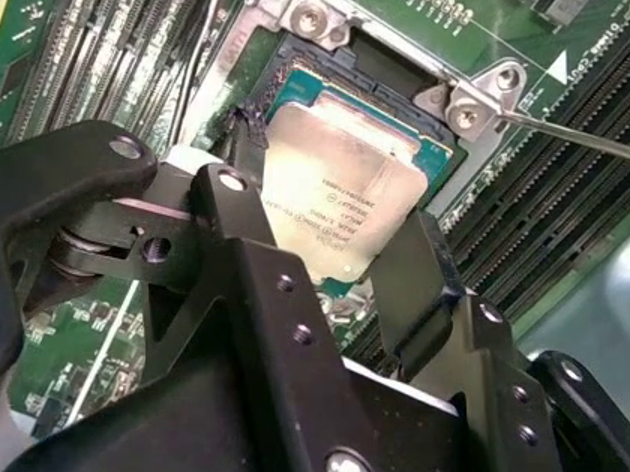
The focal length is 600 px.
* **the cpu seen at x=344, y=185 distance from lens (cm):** 15.3
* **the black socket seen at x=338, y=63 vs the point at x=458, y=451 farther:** black socket seen at x=338, y=63
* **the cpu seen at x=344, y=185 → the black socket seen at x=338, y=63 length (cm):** 3.0
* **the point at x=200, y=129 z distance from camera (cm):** 15.7
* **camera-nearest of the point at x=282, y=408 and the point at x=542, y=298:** point at x=282, y=408
